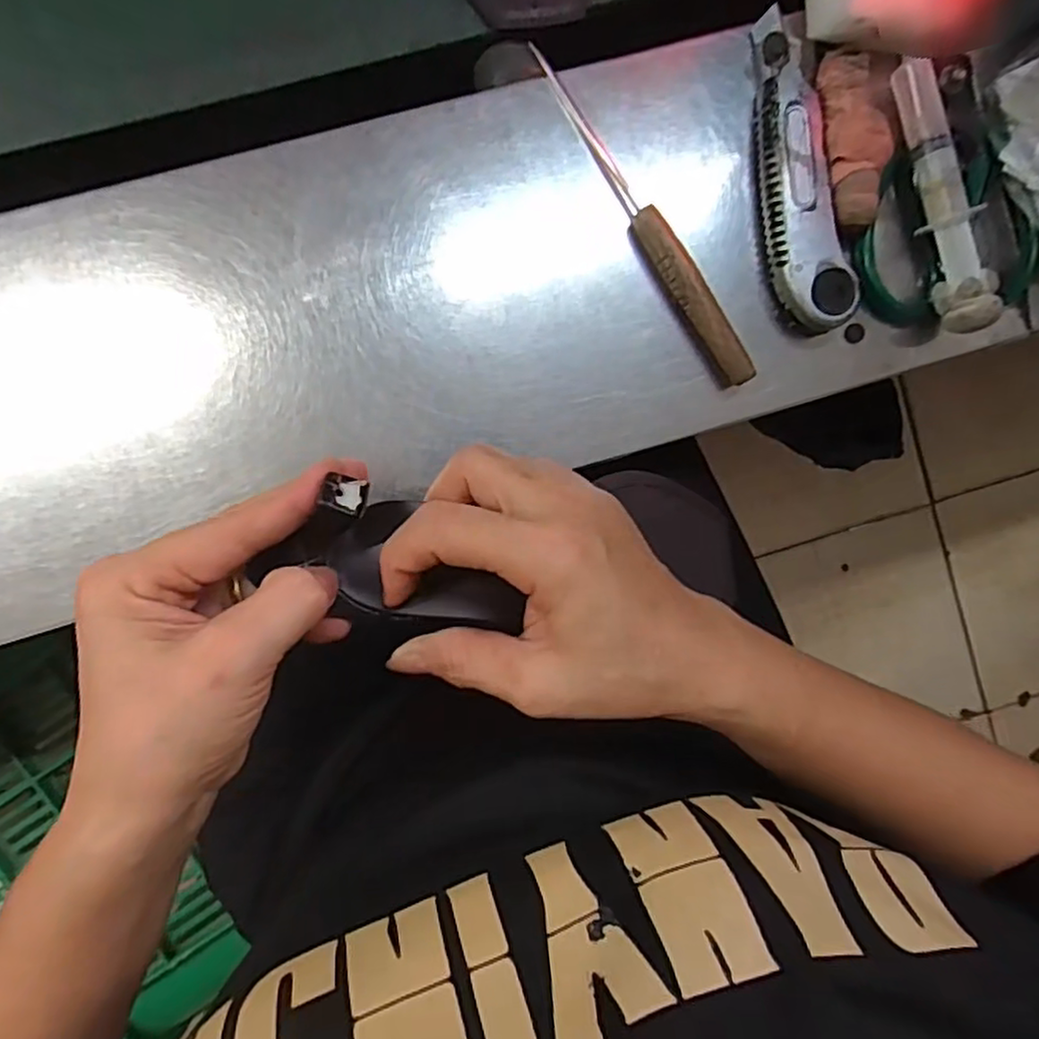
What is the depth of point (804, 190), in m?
0.340
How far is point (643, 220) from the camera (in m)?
0.341
